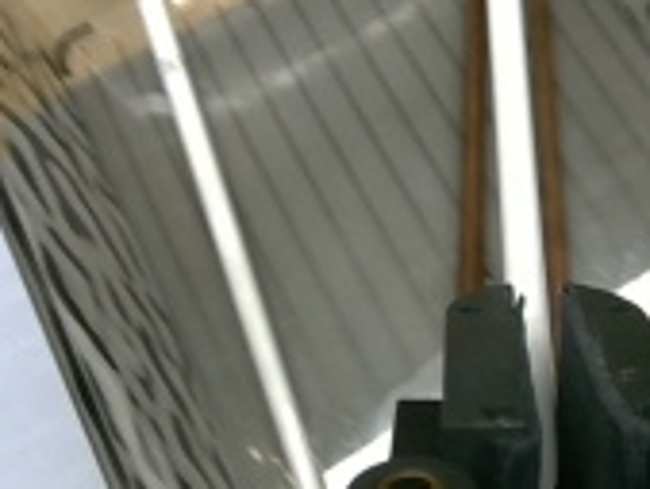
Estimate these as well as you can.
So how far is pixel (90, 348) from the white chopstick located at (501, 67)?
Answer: Approximately 0.130 meters.
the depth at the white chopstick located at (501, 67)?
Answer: Roughly 0.224 meters.
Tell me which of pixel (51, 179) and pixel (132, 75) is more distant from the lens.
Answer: Pixel (132, 75) sits farther back.
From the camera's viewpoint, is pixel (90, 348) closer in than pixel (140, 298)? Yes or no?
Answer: Yes
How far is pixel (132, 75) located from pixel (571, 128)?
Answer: About 0.125 meters.
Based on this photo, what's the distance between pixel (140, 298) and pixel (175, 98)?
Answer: Around 0.064 meters.
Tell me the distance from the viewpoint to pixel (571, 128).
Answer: Estimated at 0.219 meters.
